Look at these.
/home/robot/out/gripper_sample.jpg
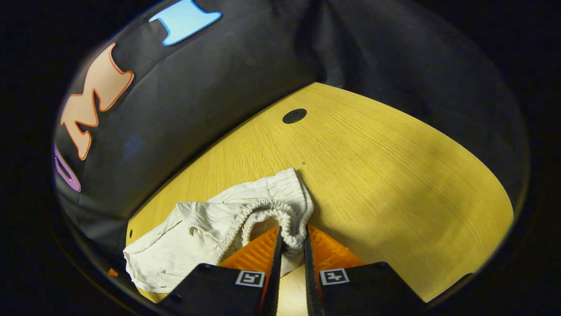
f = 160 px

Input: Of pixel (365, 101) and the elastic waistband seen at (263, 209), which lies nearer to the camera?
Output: the elastic waistband seen at (263, 209)
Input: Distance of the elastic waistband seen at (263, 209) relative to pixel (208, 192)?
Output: 180 millimetres
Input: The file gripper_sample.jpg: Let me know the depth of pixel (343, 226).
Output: 135 millimetres
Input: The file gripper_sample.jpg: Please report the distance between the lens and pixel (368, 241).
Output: 112 millimetres
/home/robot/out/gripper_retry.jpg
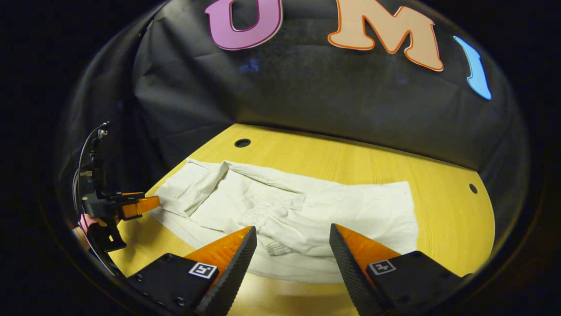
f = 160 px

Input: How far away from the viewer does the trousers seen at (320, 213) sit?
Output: 243 millimetres
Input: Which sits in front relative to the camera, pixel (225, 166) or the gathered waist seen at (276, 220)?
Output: the gathered waist seen at (276, 220)
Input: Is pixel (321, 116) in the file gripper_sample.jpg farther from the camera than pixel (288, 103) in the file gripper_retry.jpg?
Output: no
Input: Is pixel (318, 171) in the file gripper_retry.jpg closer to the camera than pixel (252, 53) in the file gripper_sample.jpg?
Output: no
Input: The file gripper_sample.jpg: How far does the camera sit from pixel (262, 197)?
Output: 187 millimetres
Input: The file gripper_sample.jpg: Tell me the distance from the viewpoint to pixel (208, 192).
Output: 275 millimetres
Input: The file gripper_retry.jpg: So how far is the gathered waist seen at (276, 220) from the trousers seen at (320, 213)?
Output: 80 millimetres
